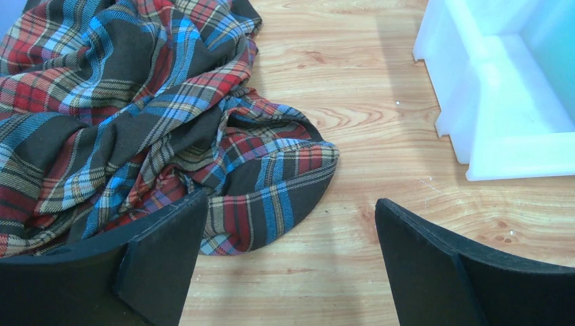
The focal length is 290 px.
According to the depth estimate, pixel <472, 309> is 6.9 centimetres from the camera.
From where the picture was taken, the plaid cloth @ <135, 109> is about 19.7 centimetres away.
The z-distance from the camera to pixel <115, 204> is 18.8 centimetres.
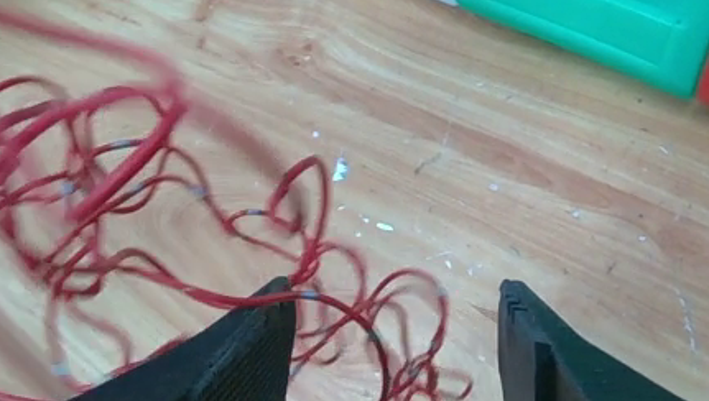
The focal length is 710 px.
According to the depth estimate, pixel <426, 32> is 36.9 centimetres from the camera.
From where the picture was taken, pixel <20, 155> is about 47.1 centimetres away.
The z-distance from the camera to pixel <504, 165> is 31.8 centimetres.
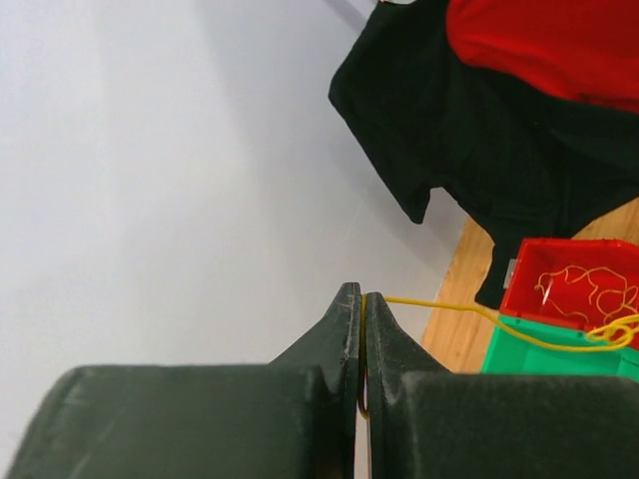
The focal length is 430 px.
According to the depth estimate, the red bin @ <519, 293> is 59.3 centimetres from the camera.
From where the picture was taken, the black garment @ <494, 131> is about 58.9 centimetres away.
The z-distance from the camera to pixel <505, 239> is 63.0 centimetres.
